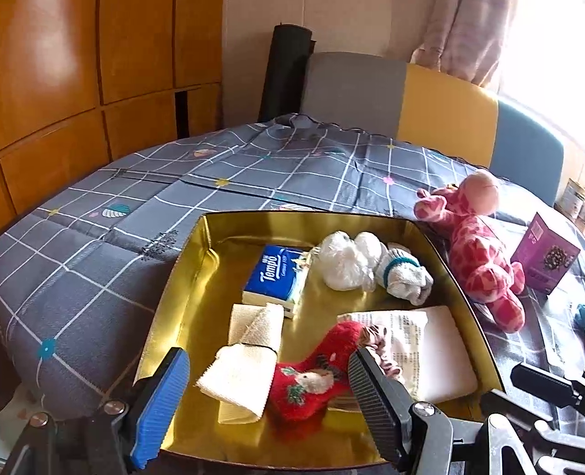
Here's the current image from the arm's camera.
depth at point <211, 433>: 164 millimetres.
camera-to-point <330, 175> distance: 573 millimetres.
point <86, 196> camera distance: 487 millimetres.
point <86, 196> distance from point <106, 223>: 181 millimetres.
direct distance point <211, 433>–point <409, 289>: 222 millimetres.
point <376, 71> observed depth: 890 millimetres.
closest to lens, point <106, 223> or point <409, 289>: Point <409, 289>.
